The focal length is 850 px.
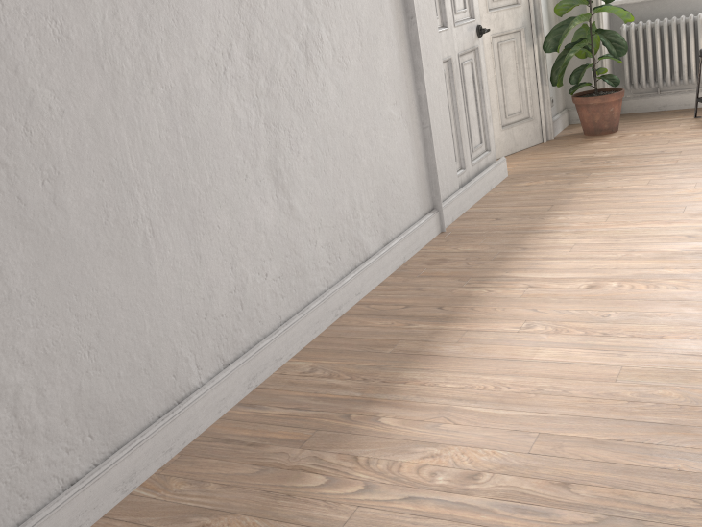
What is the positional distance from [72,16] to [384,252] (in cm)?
209

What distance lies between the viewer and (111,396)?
2597 millimetres

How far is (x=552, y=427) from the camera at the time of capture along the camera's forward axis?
260cm

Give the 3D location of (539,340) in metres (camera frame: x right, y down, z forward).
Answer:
(0.70, 0.29, 3.21)

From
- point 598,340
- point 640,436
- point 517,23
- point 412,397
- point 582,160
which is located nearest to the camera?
point 640,436

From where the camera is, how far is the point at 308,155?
11.8 ft

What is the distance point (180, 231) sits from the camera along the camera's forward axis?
2.88m

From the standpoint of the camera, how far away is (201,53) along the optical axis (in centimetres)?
297

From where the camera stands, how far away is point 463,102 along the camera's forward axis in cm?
523

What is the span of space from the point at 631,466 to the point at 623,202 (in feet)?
8.84

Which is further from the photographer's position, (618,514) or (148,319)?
(148,319)

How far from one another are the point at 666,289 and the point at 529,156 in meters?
2.98

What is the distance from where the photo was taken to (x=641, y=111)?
7222mm

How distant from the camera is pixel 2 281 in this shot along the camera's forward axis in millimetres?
2244

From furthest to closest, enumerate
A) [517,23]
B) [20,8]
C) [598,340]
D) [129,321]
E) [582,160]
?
[517,23]
[582,160]
[598,340]
[129,321]
[20,8]

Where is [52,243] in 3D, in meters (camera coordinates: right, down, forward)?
(-0.85, -0.06, 2.39)

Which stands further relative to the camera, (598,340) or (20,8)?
(598,340)

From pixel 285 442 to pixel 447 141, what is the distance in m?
2.65

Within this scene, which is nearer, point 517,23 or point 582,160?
point 582,160

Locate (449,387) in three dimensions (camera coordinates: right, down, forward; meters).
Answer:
(0.34, 0.43, 2.96)

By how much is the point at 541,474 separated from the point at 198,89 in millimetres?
1697

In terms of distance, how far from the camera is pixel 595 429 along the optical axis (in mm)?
2546
